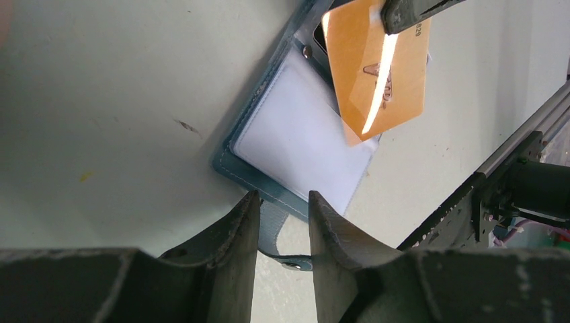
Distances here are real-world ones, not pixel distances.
1. What's the straight distance from the spot at (x=353, y=94) over to the spot at (x=93, y=51)? Roughly is fine.
Straight line: 12 cm.
2. How far from the camera would you say the spot at (x=456, y=161) is? Roughly is fine.
Somewhere near 29 cm.
3. Would you say the spot at (x=384, y=111) lies more than 40 cm from where the camera is? Reply YES or NO.
NO
4. Ranking the spot at (x=93, y=51) and the spot at (x=440, y=90) by distance from the camera, which comes out farther?
Looks like the spot at (x=440, y=90).
5. how far away is the spot at (x=211, y=254) from the camera in this shot
Roughly is fine.
Roughly 7 cm.
6. How far is the spot at (x=51, y=157) from where the picture was taken? Roughly is fine.
It's about 10 cm away.
7. how far the spot at (x=211, y=254) from the spot at (x=456, y=161)
Roughly is fine.
Approximately 29 cm.
8. how far away is the spot at (x=353, y=94) from the camera in this shot
Roughly is fine.
It's about 16 cm away.
